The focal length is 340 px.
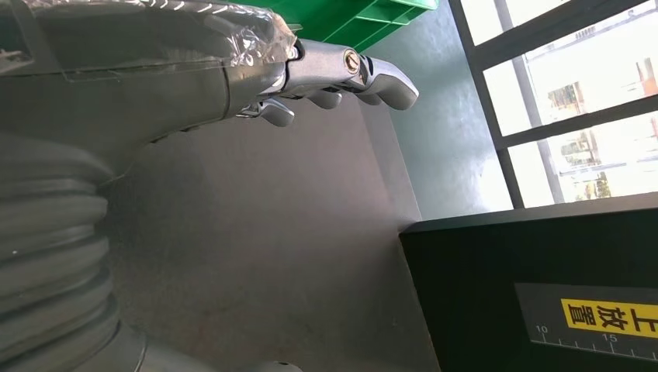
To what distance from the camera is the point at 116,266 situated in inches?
5.60
